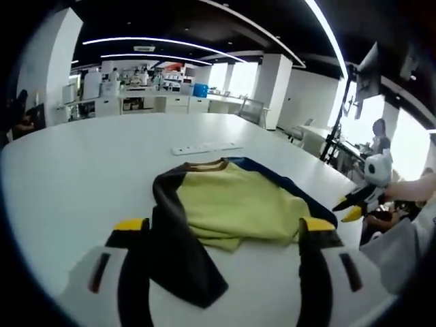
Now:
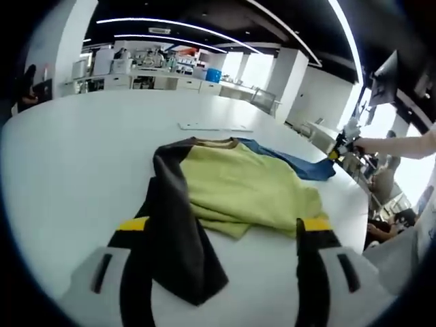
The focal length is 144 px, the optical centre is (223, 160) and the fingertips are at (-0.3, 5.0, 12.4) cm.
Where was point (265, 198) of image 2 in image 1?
[256, 213]
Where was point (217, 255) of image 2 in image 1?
[216, 264]
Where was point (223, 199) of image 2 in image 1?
[218, 219]
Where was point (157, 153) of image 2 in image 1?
[155, 183]
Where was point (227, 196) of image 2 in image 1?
[221, 215]
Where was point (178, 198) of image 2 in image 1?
[178, 222]
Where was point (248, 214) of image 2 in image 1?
[241, 230]
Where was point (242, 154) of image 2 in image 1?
[233, 174]
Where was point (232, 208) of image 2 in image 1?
[226, 225]
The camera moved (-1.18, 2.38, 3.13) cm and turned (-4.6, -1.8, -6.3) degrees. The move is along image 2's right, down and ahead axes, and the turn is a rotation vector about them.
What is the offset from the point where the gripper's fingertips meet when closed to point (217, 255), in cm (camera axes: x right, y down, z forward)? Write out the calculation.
Same point in image 1: (216, 264)
Lens distortion: too large to triangulate
Depth: about 15.3 cm
Right of the camera: about -0.7 cm
Down from the camera: about 12.0 cm
Offset = (right, down, depth) - fingertips = (-0.7, 12.0, 15.3) - (-0.3, 5.0, 12.4) = (-0.4, 7.0, 2.9) cm
Is that point where the fingertips would close? no
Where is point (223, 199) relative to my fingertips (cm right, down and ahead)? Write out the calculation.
Same point in image 1: (218, 219)
Lens distortion: small
Without the rotation = (218, 219) rotated by (4.6, 1.8, 6.3) degrees = (217, 205)
Shift in x = 217 - 223 = -6 px, too small to triangulate
Depth: about 21.9 cm
Right of the camera: about -0.1 cm
Down from the camera: about 6.2 cm
Offset = (right, down, depth) - fingertips = (-0.1, 6.2, 21.9) - (-0.3, 5.0, 12.4) = (0.2, 1.2, 9.5) cm
Is that point where the fingertips would close? no
